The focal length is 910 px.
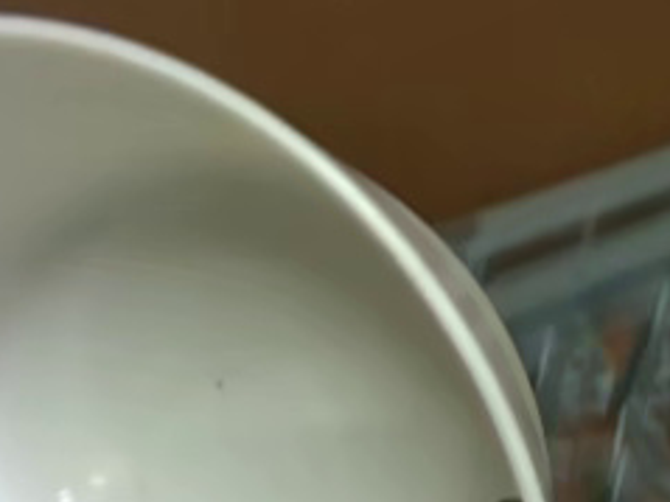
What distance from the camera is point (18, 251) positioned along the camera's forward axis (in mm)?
147

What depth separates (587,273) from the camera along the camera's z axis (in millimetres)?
388

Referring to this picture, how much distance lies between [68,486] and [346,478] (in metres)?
0.044

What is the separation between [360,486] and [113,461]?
0.039m

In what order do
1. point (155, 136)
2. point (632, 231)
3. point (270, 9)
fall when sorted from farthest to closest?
point (632, 231) > point (270, 9) > point (155, 136)

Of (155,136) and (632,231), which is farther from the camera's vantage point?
(632,231)

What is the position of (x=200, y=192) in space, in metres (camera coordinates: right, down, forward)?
(-0.018, -0.008, 0.136)

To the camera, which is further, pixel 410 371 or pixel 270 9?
pixel 270 9

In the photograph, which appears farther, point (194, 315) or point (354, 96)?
point (354, 96)

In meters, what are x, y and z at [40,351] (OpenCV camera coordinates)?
(-0.043, 0.015, 0.153)

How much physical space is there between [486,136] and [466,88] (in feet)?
0.101

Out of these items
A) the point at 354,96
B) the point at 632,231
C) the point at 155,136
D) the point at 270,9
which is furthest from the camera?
the point at 632,231

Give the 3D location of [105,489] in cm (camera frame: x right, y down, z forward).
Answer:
(-3.4, 3.7, 15.3)

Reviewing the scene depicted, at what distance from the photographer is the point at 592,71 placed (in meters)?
0.372

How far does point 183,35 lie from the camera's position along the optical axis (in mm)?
308

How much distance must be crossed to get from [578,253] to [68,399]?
0.274m

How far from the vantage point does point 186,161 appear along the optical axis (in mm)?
131

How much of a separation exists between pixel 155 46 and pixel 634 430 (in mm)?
237

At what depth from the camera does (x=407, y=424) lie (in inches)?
5.38

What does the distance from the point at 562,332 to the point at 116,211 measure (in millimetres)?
287

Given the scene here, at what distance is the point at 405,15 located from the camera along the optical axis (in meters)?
0.325

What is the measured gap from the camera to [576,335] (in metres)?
0.394

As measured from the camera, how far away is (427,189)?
396 millimetres
